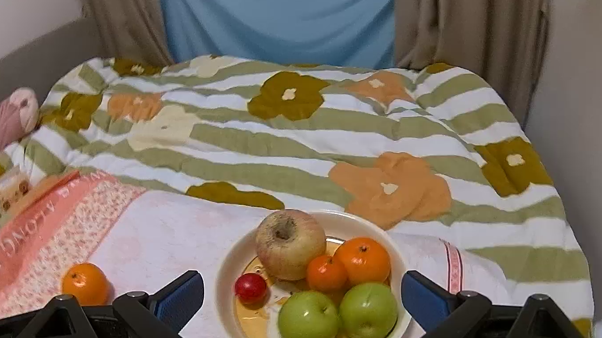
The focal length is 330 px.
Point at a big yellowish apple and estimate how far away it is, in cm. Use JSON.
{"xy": [291, 243], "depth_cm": 31.0}
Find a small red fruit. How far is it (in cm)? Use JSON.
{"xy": [251, 287], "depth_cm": 31.3}
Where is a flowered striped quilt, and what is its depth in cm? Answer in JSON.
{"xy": [295, 137], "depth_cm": 88.0}
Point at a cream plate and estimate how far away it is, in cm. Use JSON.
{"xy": [224, 278], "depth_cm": 32.9}
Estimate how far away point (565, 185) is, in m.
0.853
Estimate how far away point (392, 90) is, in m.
1.068
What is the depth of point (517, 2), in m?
0.910
